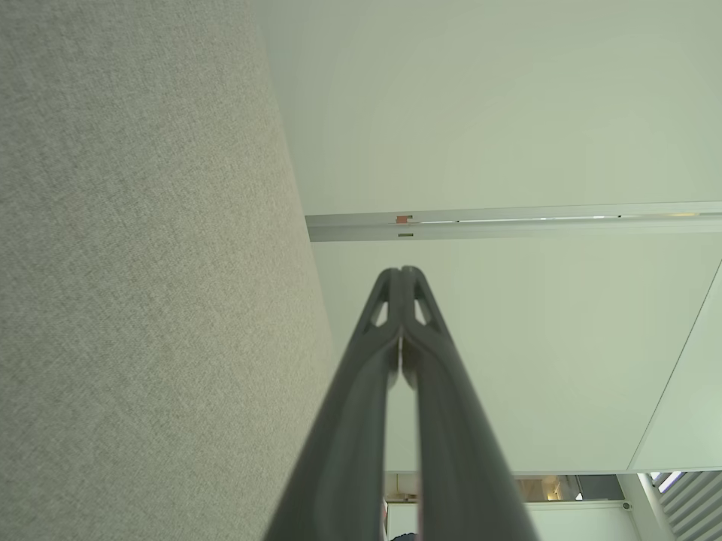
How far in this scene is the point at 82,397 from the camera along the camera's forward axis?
6.91 inches

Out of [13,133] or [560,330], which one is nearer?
[13,133]

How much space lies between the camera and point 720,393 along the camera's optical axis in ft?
2.934

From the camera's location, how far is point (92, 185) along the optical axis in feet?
0.577

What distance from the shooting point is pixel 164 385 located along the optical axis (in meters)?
0.226

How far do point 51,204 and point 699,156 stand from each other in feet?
2.998

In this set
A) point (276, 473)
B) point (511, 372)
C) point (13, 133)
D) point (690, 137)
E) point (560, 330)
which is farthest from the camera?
point (511, 372)

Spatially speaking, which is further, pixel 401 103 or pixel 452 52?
pixel 401 103

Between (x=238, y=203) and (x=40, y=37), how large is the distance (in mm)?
165

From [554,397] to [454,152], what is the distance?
30.58 inches

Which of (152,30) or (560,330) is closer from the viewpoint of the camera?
(152,30)

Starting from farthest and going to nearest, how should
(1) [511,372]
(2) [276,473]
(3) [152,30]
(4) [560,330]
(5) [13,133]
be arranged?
1. (1) [511,372]
2. (4) [560,330]
3. (2) [276,473]
4. (3) [152,30]
5. (5) [13,133]

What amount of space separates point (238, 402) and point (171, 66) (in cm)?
24.7

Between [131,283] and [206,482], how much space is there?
0.157 meters

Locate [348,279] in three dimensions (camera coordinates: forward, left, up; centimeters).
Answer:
(91.7, 2.8, -2.2)

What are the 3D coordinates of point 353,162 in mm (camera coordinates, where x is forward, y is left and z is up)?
(744, 15, 221)

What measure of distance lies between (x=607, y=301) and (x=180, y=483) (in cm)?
90.8

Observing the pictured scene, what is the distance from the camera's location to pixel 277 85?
2.229 feet

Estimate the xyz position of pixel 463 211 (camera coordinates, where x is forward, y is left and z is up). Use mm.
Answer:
(759, -218, 126)

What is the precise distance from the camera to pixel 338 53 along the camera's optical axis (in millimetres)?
636

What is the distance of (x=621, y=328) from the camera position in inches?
33.70

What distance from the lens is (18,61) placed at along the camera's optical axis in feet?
0.462

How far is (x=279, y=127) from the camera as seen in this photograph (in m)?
0.416
